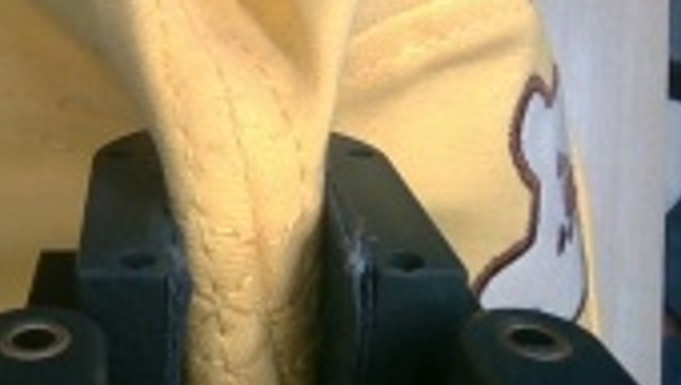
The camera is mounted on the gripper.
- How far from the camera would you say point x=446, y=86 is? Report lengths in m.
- 0.145 m
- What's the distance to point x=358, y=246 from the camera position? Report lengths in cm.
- 8.5 cm
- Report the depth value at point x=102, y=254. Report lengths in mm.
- 79 mm
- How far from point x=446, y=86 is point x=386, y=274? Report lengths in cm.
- 7.0 cm
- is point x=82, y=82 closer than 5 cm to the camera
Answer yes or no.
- no
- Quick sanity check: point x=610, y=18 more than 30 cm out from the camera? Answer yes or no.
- yes
